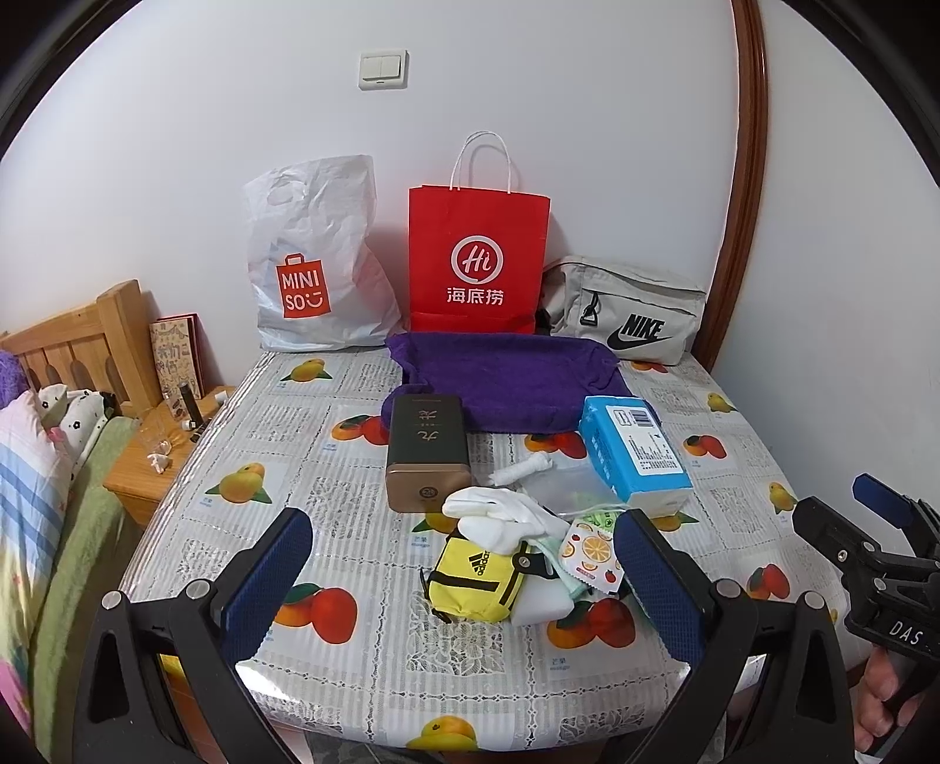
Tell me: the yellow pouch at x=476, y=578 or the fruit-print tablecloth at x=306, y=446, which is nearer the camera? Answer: the yellow pouch
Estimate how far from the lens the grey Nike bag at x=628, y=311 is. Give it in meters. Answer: 0.600 meters
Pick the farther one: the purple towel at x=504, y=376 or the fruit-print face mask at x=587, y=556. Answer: the purple towel
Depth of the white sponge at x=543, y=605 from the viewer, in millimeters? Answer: 256 millimeters
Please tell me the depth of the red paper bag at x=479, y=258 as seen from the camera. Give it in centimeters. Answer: 56.1 centimeters
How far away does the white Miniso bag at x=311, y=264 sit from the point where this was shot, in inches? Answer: 18.5 inches
